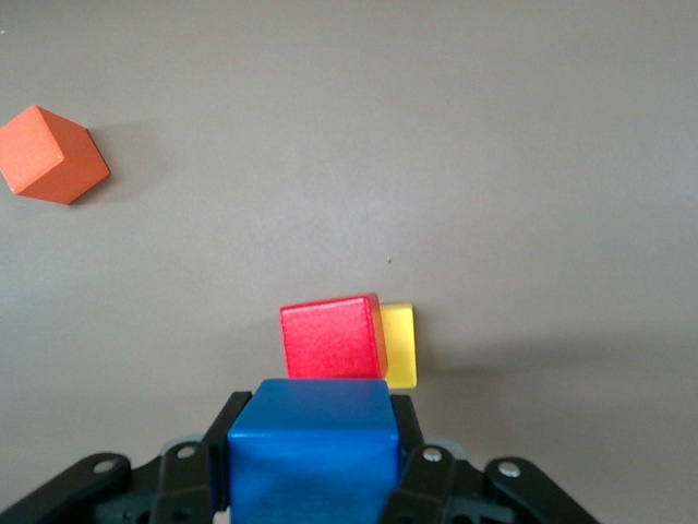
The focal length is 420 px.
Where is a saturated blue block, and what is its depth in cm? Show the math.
Pixel: (313, 444)
Opposite edges: (230, 451), (398, 451)
Apparent size = 398 - 230 = 168 px
Real size ≈ 4.8 cm
Depth = focal length × real size / apparent size = 420 × 4.8 / 168 = 12.0 cm
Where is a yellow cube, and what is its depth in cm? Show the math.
Pixel: (398, 319)
Opposite edges: (396, 303), (402, 388)
Apparent size = √((402 - 396)² + (388 - 303)²) = 85 px
Real size ≈ 5.3 cm
Depth = focal length × real size / apparent size = 420 × 5.3 / 85 = 26.2 cm
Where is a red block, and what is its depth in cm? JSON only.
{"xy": [333, 337], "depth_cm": 22.0}
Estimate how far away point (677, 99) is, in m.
0.287
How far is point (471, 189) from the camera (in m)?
0.307
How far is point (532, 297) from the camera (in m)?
0.297
